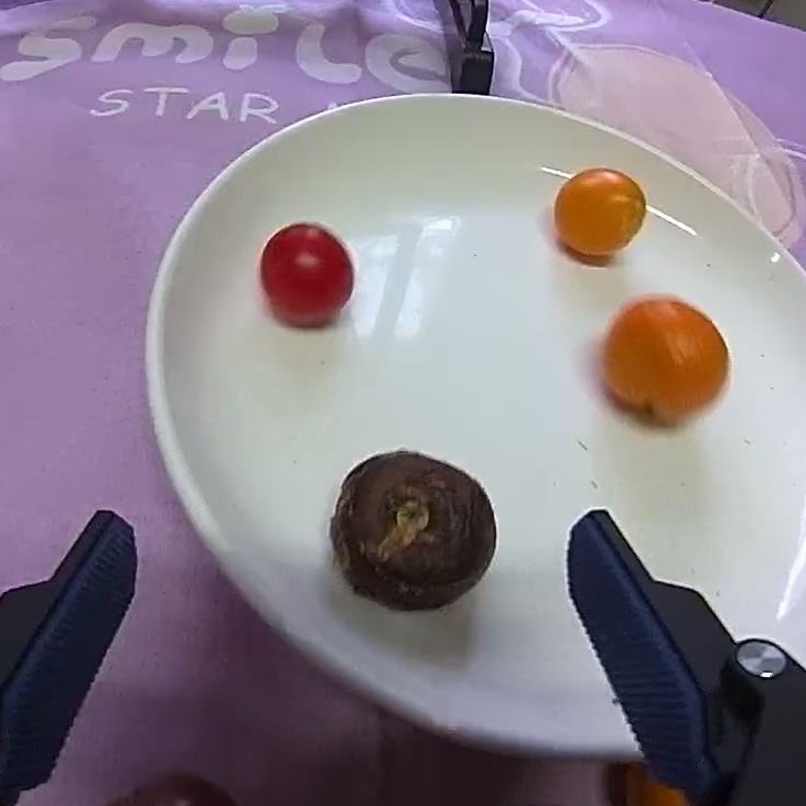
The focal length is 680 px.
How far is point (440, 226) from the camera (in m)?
0.261
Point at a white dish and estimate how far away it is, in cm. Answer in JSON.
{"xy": [466, 335], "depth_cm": 23.2}
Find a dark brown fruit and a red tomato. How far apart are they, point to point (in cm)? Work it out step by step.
Dark brown fruit: at (411, 529), depth ~ 16.1 cm
Red tomato: at (307, 271), depth ~ 20.8 cm
Difference across the image ~ 7.3 cm
Depth difference = 20.8 - 16.1 = 4.7 cm
Straight-line distance = sqrt(difference across the image**2 + depth difference**2) = sqrt(7.3**2 + 4.7**2) = 8.7 cm
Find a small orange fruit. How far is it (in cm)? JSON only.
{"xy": [663, 355], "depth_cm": 19.5}
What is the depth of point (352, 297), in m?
0.236
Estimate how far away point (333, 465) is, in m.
0.197
